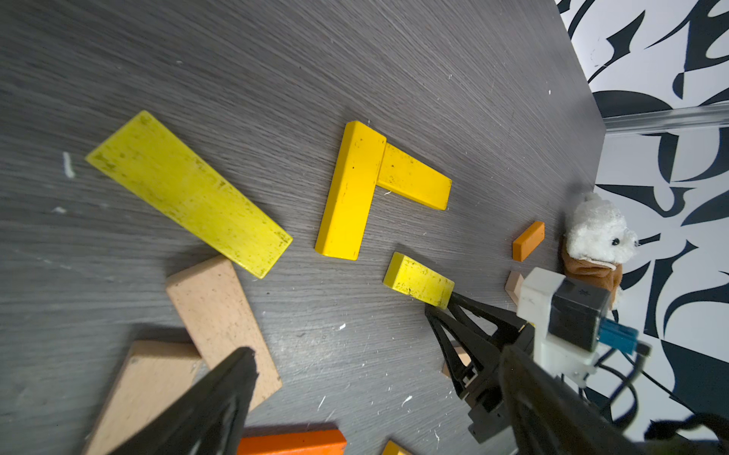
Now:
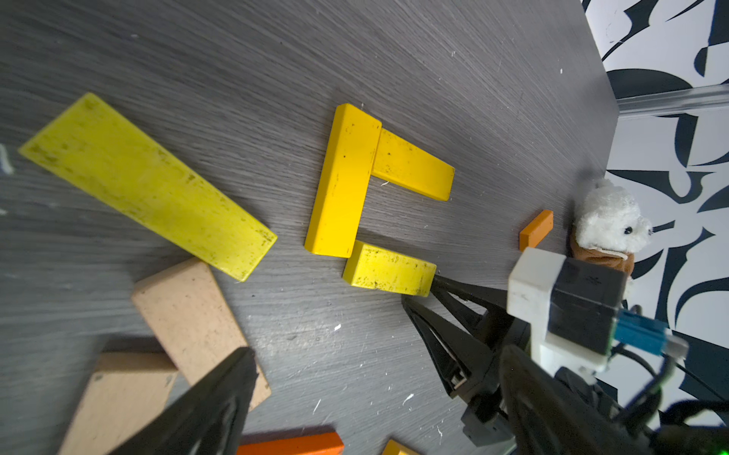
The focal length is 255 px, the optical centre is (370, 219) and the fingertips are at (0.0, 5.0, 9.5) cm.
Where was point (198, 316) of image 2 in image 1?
[221, 309]
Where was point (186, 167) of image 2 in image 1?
[218, 175]
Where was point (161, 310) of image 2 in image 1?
[190, 302]
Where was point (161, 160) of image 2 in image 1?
[198, 168]
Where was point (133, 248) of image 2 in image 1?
[167, 245]
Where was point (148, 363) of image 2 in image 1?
[175, 351]
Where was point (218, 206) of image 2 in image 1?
[243, 209]
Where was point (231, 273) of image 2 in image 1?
[251, 271]
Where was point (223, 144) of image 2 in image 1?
[248, 154]
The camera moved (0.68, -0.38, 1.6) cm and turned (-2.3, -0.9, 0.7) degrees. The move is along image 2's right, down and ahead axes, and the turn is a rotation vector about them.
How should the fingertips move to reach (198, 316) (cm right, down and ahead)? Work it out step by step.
Same point in image 1: (221, 309)
Lens distortion: small
Corrected for the turn = (221, 309) rotated by (2.3, 0.9, -0.7) degrees = (229, 299)
Disparity in x = 229 − 198 = 31 px
Pixels from centre = 229 − 370 = -141 px
Depth = (focal length × move right − pixels from centre × move ahead) ÷ disparity = (255 × 0.68 − (-141) × 1.6) ÷ 31 = (173.4 − (-225.6)) ÷ 31 = 399 ÷ 31 = 12.9 cm
Right of the camera ≈ -8.8 cm
Down from the camera ≈ 4.6 cm
Offset = (right, down, depth) − fingertips = (-8.8, 4.6, 12.9) − (0.0, 5.0, 9.5) = (-8.8, -0.4, 3.4) cm
Would closing now pinch that exact spot? no
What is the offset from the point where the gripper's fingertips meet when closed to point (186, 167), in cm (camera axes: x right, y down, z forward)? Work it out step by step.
Same point in image 1: (218, 175)
Lens distortion: small
Corrected for the turn = (218, 175) rotated by (2.3, 0.9, -0.7) degrees = (222, 167)
Disparity in x = 222 − 186 = 36 px
Pixels from centre = 222 − 370 = -148 px
Depth = (focal length × move right − pixels from centre × move ahead) ÷ disparity = (255 × 0.68 − (-148) × 1.6) ÷ 36 = (173.4 − (-236.8)) ÷ 36 = 410.2 ÷ 36 = 11.4 cm
Right of the camera = (x − centre x) × depth ÷ focal length = (186 − 370) × 11.4 ÷ 255 = -8.2 cm
Down from the camera = (y − centre y) × depth ÷ focal length = (167 − 219) × 11.4 ÷ 255 = -2.3 cm
Offset = (right, down, depth) − fingertips = (-8.2, -2.3, 11.4) − (0.0, 5.0, 9.5) = (-8.2, -7.3, 1.9) cm
Would closing now pinch that exact spot? no
